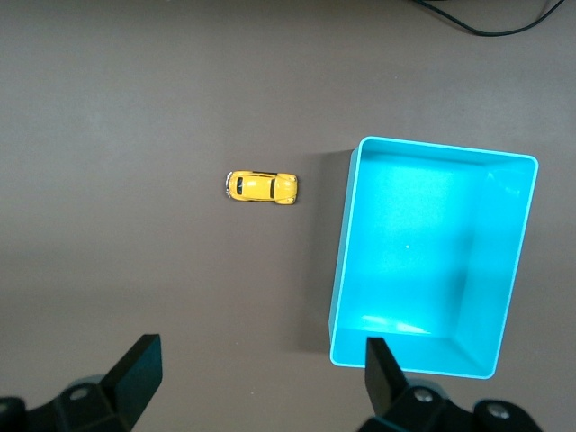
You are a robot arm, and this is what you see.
Input: tcp to the car at (262, 186) along the approach axis, how far
Answer in centimetres. Answer in JSON.
Output: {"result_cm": 37.4}
Input: Where does the bin at (346, 243) sit, left or right, with respect to the gripper? Answer in JSON.
Output: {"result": "right"}
Input: What lateral offset do the fingertips have to make up to be aligned with the car at (262, 186)? Answer in centimetres. Answer in JSON. Positive means right.
Output: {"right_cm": -2.8}
Input: What's the distance to the bin at (346, 243) from the camera position? Answer in centimetres. Answer in JSON.
Output: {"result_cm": 46.9}
